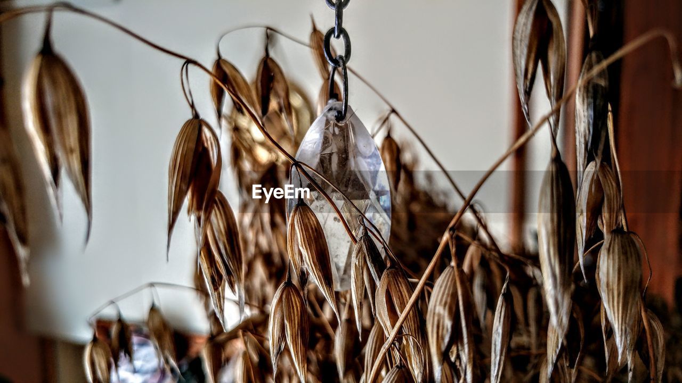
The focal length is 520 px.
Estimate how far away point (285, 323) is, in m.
0.097
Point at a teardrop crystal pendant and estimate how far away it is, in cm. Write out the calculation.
Location: (348, 177)
Endpoints: (333, 101), (350, 288)
Apparent size = √((350 − 333)² + (288 − 101)²) = 188 px
Physical size ≈ 3.9 cm
Depth = focal length × physical size ÷ apparent size = 520 × 3.9 ÷ 188 = 10.8 cm
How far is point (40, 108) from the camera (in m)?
0.077
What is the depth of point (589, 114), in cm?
8.7
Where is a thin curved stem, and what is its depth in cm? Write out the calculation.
Location: (386, 117)
Endpoints: (249, 25), (501, 250)
Apparent size = √((501 − 249)² + (250 − 25)²) = 338 px
Physical size ≈ 7.5 cm
Depth = focal length × physical size ÷ apparent size = 520 × 7.5 ÷ 338 = 11.5 cm
